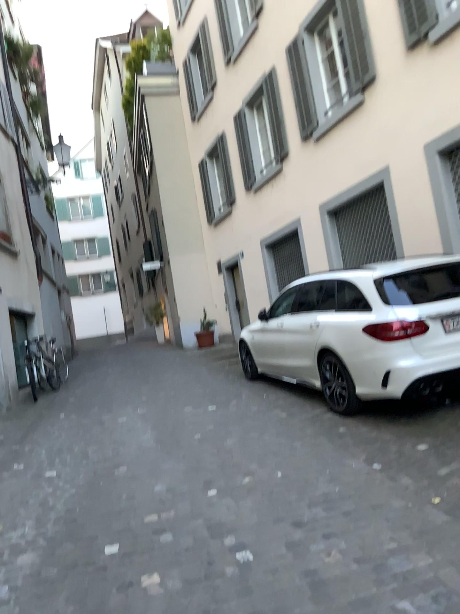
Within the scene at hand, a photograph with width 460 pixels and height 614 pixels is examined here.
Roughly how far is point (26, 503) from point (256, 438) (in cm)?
203

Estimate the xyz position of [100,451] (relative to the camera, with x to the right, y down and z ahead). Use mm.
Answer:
(-1251, 1467, 4984)

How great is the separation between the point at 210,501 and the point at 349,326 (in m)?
2.17

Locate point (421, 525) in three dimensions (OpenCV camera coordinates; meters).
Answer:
(1.05, 1.23, 2.79)

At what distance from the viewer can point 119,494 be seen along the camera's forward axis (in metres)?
3.79

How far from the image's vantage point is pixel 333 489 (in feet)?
11.3

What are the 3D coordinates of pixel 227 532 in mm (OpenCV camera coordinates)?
(-8, 1350, 2975)

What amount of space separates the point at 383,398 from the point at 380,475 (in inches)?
40.4

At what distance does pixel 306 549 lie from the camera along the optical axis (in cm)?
267

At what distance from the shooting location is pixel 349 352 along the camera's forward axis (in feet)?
15.5

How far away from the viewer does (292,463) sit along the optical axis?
403 cm

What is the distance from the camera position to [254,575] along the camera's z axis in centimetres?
248

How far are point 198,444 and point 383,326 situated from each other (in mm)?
2027

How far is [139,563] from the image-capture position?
2.74 meters

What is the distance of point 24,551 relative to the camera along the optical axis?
10.0 ft

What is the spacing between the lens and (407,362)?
14.0 feet
